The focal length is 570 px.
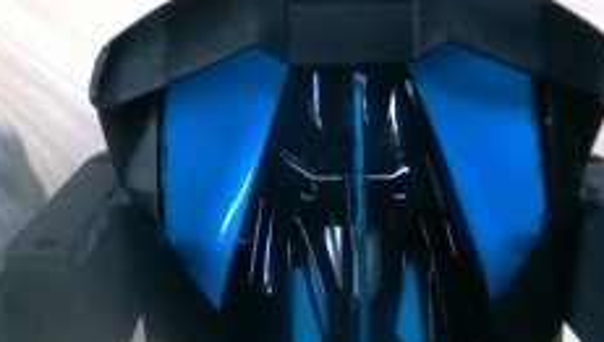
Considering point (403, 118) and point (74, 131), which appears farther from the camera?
point (74, 131)

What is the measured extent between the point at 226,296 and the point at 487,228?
3.5cm

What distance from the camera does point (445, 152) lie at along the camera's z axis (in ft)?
0.24

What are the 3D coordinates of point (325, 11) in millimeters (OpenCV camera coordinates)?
(3, -20, 69)

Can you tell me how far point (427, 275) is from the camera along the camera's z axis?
0.08 metres

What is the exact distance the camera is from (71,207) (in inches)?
2.90

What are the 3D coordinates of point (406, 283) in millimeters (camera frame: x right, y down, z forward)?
(14, 15, 76)

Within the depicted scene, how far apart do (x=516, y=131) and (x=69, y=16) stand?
27.9 centimetres

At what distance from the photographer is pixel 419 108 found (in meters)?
0.07

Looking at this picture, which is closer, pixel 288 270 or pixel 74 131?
pixel 288 270

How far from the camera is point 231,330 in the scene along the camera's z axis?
0.252 ft

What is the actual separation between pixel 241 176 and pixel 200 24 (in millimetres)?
20

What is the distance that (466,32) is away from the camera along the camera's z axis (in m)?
0.07

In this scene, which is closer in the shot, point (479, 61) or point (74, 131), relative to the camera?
point (479, 61)

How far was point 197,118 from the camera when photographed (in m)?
0.07

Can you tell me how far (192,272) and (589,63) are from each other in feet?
0.19

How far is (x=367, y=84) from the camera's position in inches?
2.86

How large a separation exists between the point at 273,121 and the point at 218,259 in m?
0.02

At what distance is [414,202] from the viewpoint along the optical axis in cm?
7.5

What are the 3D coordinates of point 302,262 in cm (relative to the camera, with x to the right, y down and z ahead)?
(0.0, 1.2, 7.6)

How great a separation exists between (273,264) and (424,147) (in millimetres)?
25
